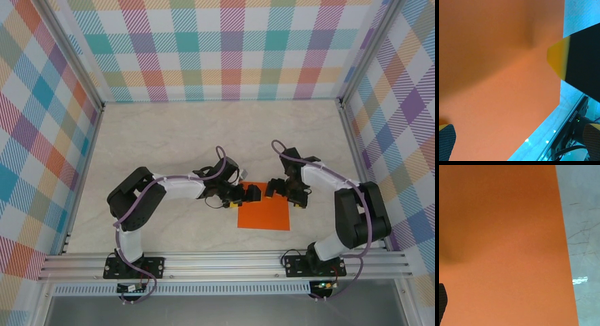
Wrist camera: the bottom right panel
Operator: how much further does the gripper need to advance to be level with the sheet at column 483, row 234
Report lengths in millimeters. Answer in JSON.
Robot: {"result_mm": 14}
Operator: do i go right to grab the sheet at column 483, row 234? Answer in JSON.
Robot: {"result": false}
